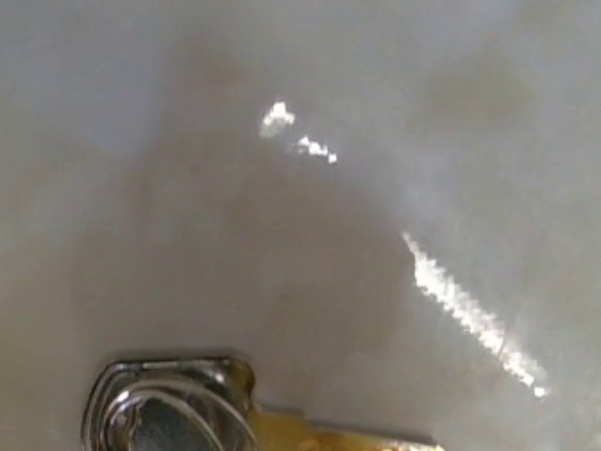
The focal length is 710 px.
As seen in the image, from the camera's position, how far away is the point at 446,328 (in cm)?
10.1

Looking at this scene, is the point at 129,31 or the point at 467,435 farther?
the point at 467,435

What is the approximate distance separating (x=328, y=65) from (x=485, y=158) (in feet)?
0.078

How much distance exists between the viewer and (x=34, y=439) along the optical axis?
94 millimetres

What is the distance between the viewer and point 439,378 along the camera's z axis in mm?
103

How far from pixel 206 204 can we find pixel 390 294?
28mm

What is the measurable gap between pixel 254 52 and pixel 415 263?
0.035 meters

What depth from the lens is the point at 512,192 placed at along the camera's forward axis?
96mm

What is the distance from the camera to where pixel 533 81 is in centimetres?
9.1

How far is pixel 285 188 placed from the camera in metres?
0.089

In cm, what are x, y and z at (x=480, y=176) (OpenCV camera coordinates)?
(2.2, -0.6, 9.4)

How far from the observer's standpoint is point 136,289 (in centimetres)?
8.9

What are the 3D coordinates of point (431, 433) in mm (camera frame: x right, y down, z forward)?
(19, 31, 107)

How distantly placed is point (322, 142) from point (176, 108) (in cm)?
1.8

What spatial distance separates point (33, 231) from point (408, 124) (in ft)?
0.158

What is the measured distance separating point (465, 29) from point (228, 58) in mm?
28

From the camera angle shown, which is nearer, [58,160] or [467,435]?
[58,160]

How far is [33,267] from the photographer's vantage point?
0.281 ft

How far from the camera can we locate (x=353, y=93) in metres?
0.087

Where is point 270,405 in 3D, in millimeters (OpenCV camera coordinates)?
(-4, 25, 99)

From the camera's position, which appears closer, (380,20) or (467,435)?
(380,20)
